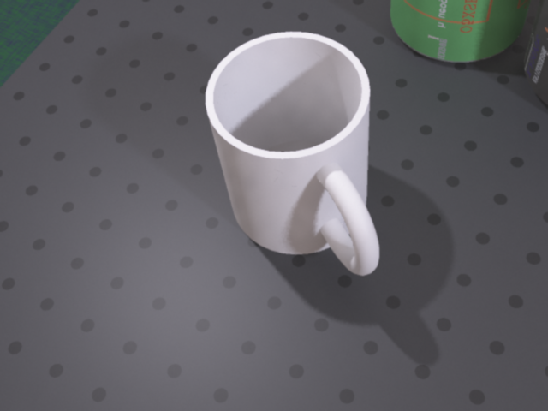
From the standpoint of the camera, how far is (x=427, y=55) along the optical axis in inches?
15.71

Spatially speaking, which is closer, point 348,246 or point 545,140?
point 348,246

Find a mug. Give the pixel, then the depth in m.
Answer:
(295, 115), 0.360 m

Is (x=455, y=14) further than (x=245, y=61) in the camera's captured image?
Yes

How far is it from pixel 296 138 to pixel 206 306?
0.324 feet

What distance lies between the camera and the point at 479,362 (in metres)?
0.312

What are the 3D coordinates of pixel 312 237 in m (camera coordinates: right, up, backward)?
(0.017, -0.015, -0.335)

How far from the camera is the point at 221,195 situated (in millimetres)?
369

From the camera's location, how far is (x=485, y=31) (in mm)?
377

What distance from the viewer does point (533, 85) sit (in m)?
0.378

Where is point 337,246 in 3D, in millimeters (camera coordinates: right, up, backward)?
(28, -18, -322)

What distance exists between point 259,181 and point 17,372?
0.141 meters

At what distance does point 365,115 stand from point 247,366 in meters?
0.119

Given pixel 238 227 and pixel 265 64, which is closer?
pixel 265 64

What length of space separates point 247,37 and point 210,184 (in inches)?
4.04

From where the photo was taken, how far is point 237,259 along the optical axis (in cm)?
34.9

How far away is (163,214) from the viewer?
367mm

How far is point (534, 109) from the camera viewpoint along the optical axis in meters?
0.380
